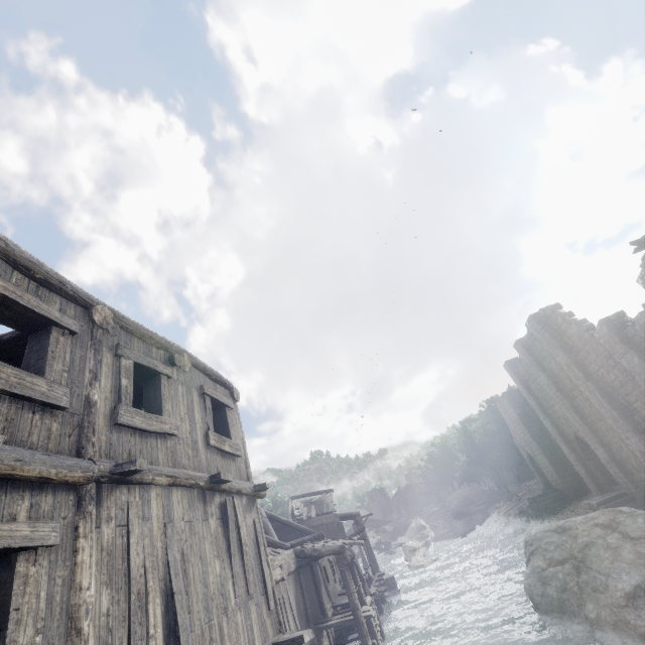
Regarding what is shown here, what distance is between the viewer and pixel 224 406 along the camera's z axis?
820 cm

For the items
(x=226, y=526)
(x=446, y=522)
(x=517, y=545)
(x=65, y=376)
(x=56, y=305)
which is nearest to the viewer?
(x=65, y=376)

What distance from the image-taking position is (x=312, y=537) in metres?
19.0

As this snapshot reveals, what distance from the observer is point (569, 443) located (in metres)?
26.9

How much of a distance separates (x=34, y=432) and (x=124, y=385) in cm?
159

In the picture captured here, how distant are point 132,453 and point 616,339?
72.3 feet

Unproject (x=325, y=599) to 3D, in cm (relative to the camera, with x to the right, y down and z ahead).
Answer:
(13, 1481, 1727)

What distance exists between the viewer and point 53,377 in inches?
162

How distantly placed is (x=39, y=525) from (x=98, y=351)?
8.29ft

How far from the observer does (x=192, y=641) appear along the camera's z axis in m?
4.29

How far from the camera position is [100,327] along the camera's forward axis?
531 centimetres

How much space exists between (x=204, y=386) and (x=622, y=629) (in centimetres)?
1494

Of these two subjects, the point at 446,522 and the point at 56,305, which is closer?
the point at 56,305

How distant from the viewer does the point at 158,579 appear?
4.21 meters

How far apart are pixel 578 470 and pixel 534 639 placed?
18.2 metres

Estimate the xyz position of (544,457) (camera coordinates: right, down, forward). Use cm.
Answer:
(2211, 1339, 3209)

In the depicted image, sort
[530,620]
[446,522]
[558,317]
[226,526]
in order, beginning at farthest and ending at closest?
1. [446,522]
2. [558,317]
3. [530,620]
4. [226,526]

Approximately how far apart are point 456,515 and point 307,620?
165ft

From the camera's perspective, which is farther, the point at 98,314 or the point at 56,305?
the point at 98,314

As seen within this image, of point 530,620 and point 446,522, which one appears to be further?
point 446,522

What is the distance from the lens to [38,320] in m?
4.39

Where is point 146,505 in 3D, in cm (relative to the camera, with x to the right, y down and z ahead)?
(-248, 258, 455)

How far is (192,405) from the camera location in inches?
271
